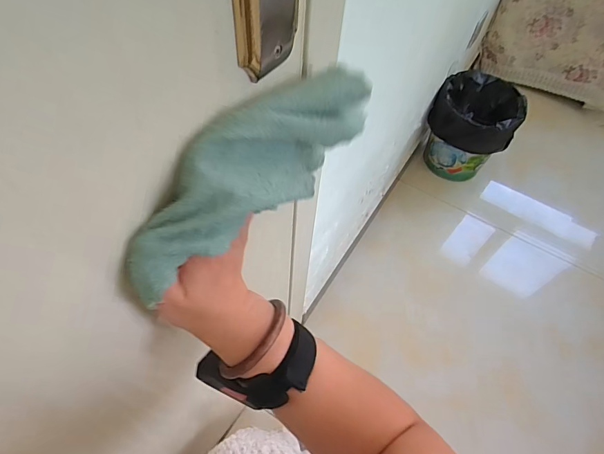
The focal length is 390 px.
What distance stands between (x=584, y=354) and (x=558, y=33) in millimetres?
1054

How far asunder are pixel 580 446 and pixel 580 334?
290 mm

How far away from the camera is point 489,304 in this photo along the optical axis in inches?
37.30

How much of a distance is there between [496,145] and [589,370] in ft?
2.078

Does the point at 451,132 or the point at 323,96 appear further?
the point at 451,132

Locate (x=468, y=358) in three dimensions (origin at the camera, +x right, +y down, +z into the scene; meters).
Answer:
(0.393, 0.312, 0.919)

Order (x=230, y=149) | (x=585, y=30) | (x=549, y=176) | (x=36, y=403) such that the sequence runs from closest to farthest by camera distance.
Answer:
(x=230, y=149), (x=36, y=403), (x=585, y=30), (x=549, y=176)

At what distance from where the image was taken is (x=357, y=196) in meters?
0.899

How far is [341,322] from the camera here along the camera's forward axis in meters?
1.042

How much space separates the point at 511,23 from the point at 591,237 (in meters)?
0.805

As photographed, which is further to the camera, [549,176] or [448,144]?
[549,176]

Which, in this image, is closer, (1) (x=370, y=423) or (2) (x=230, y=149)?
(2) (x=230, y=149)

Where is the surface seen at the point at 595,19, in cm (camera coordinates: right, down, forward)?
(94.7, -67.0, 125.3)

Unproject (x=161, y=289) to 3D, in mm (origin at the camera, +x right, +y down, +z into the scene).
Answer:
(-85, 38, 234)

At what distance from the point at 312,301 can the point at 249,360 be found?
669mm

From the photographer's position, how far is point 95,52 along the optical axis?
1.456 ft

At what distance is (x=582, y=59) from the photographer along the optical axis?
1.334 metres

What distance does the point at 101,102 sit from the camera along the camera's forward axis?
468 millimetres

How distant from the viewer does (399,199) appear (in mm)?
1261

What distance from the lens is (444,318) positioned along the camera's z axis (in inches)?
38.25

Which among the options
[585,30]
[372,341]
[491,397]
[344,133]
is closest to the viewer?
[344,133]

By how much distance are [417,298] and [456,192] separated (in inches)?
18.40

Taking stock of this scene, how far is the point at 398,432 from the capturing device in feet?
1.018
